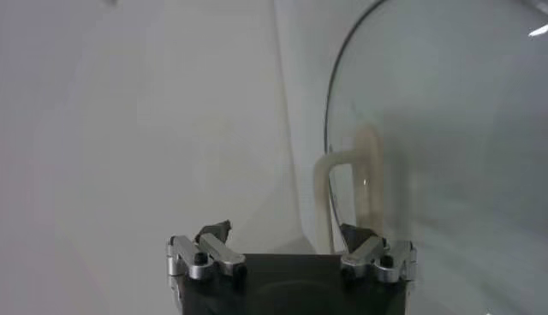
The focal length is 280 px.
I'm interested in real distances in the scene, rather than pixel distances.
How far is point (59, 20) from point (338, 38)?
1.386ft

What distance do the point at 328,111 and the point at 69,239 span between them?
0.50m

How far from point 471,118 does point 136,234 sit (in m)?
0.54

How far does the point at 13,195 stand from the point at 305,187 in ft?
1.60

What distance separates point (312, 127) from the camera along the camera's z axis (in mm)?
387

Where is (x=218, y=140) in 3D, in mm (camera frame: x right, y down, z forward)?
(-101, -32, 506)

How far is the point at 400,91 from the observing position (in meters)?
0.19

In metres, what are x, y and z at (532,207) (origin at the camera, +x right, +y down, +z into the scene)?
(0.113, 0.021, 0.122)

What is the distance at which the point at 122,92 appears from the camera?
46.3cm

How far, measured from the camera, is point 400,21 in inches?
7.07

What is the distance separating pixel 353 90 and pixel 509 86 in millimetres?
141

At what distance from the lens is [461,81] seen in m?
0.14

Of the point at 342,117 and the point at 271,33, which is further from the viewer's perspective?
the point at 271,33

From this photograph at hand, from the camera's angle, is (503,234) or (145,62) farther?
(145,62)

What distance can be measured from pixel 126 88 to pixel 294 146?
0.30 m

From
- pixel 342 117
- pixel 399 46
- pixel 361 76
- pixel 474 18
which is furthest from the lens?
pixel 342 117

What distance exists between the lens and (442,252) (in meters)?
0.18

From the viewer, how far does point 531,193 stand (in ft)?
0.40

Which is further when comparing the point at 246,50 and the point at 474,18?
the point at 246,50

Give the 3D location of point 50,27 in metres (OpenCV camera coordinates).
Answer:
(-0.338, -0.196, 0.418)

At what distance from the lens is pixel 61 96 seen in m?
0.45

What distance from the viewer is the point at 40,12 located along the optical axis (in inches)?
16.13

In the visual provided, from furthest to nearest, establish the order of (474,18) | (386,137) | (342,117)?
(342,117)
(386,137)
(474,18)
